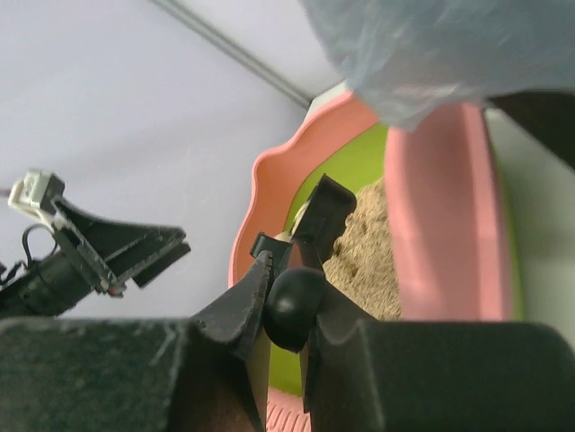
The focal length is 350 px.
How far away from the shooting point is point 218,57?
0.823 meters

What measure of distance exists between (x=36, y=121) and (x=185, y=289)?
446 millimetres

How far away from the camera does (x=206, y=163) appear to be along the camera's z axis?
81.3cm

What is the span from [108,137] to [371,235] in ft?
1.964

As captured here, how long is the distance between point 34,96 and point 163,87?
24.0 cm

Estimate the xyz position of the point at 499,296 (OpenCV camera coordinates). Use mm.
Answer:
(117, 43, 191)

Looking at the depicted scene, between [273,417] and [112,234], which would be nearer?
[273,417]

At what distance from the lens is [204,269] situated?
2.669 ft

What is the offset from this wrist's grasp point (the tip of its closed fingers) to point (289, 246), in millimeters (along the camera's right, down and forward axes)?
(2, -5, 10)

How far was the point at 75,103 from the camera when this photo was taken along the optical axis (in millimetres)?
692

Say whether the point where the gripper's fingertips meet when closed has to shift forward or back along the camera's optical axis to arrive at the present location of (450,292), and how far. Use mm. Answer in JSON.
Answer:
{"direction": "forward", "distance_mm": 45}

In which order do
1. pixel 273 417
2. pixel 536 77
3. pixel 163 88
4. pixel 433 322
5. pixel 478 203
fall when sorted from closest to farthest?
pixel 433 322
pixel 536 77
pixel 478 203
pixel 273 417
pixel 163 88

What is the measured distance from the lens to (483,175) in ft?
0.765

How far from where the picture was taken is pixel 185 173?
792mm

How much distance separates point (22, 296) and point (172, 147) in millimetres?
499

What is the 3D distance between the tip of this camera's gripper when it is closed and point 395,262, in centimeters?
8.1

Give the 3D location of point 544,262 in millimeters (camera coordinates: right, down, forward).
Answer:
(188, 32, 254)

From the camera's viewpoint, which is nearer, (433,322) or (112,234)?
(433,322)

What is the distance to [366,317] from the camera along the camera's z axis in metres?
0.079

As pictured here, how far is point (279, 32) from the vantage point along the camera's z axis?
2.390ft

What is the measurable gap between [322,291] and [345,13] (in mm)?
92

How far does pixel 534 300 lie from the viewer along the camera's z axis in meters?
0.248

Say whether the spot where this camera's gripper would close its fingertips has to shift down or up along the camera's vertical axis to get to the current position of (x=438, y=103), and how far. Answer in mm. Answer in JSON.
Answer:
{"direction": "up", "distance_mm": 55}

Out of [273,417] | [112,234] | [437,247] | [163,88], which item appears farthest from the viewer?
[163,88]

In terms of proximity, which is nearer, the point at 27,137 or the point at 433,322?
the point at 433,322

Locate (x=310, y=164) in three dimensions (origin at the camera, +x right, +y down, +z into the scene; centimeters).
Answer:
(2.8, -7.0, 45.0)
